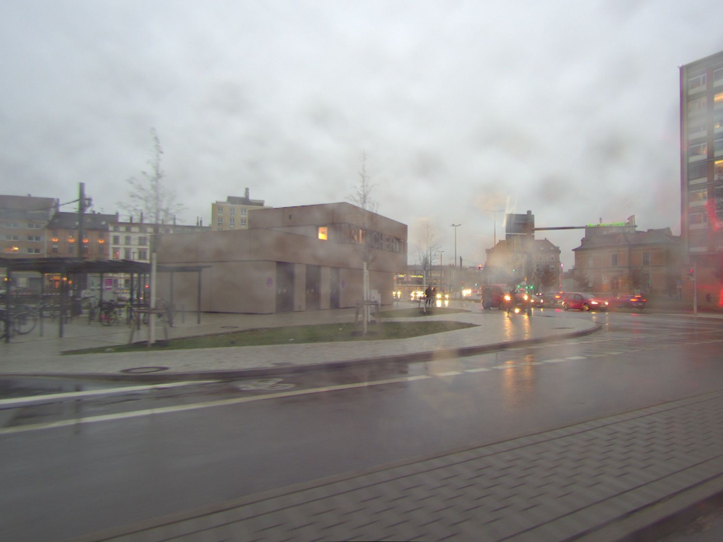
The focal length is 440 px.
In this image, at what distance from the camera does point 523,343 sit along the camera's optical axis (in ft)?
37.9

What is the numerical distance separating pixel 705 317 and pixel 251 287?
1081 inches

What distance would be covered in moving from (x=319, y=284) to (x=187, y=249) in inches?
330

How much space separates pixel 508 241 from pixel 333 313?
38.6 ft

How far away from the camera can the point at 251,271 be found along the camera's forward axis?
2486cm

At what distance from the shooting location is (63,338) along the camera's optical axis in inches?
541

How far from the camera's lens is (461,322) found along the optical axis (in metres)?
18.0

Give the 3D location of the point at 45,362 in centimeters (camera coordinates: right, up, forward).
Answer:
(-612, -170, 886)

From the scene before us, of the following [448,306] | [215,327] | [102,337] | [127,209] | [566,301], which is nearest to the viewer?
[127,209]

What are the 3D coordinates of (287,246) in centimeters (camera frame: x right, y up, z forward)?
(-435, 136, 2641)

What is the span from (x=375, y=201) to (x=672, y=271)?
182ft

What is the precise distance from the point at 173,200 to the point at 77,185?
16.5 metres

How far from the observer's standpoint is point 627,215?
2936 cm

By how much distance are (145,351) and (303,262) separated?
17755 mm

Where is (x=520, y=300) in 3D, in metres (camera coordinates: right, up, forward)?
(11.97, -2.11, 33.09)

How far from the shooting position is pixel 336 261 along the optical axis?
31778mm

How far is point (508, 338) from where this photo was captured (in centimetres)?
1176

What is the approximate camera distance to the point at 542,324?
16.0 metres

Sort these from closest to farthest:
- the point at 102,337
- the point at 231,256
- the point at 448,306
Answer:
1. the point at 102,337
2. the point at 231,256
3. the point at 448,306

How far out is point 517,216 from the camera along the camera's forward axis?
89.6 ft

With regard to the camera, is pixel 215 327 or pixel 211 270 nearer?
pixel 215 327

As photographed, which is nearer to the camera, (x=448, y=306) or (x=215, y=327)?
(x=215, y=327)
